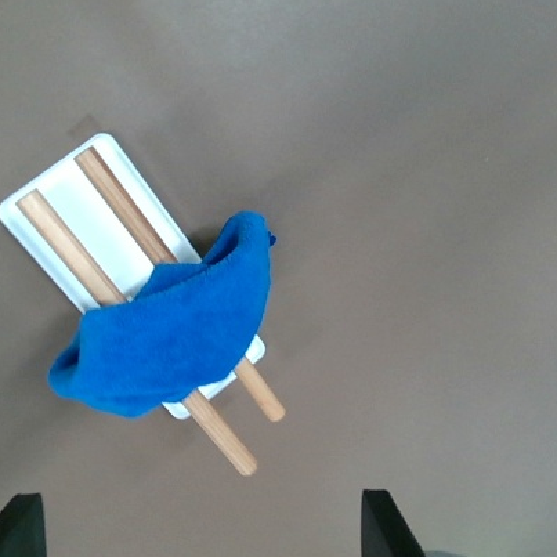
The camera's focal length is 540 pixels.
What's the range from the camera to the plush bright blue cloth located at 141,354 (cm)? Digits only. 30
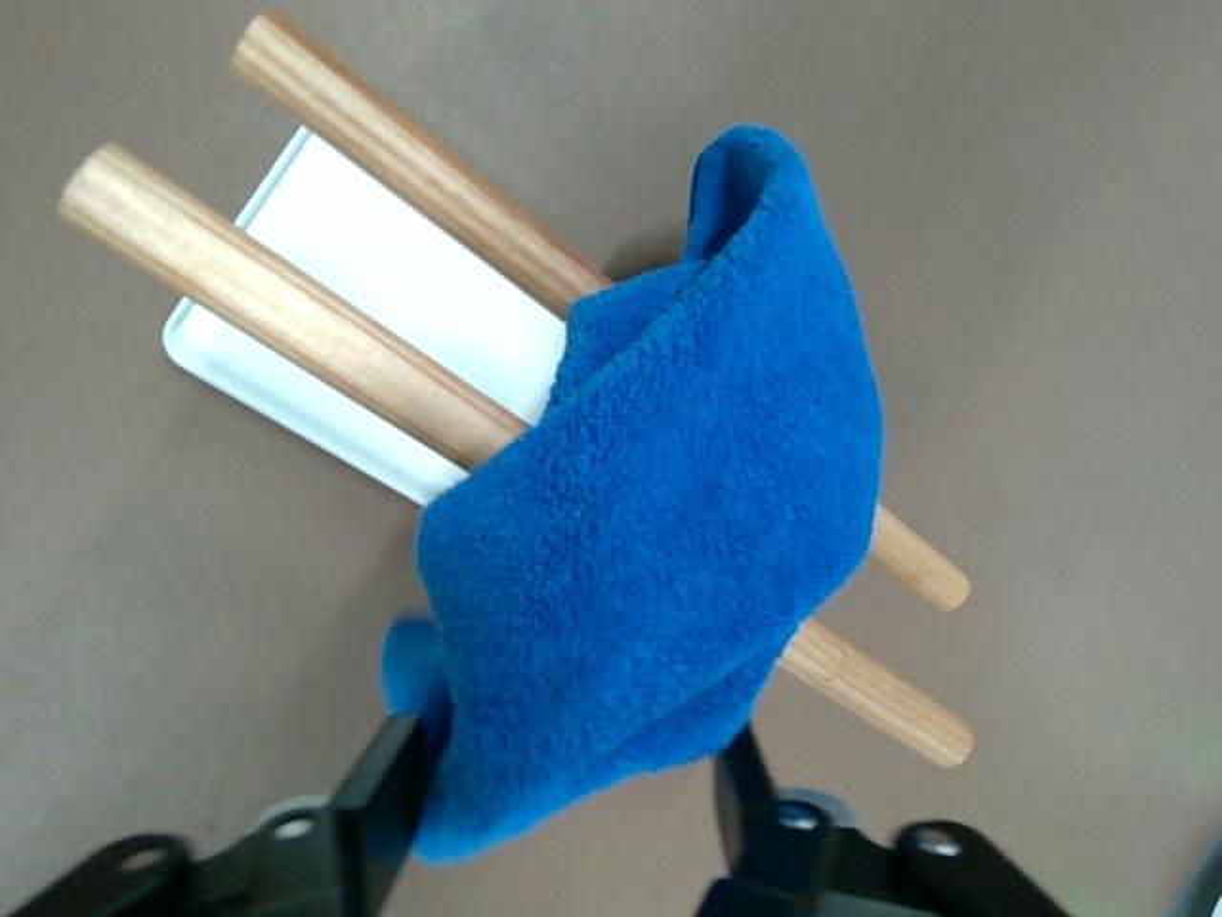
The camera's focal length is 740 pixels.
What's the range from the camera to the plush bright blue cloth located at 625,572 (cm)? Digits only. 13
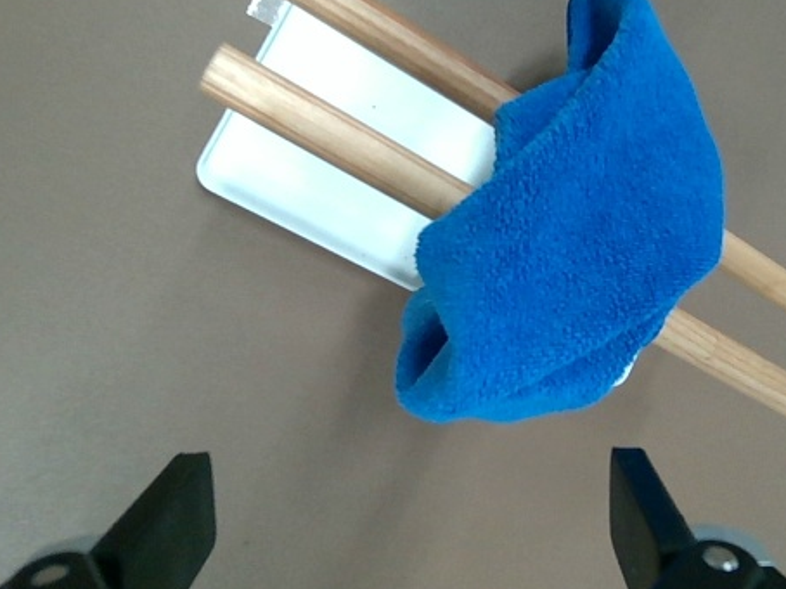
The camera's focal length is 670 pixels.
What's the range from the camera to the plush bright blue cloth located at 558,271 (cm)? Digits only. 18
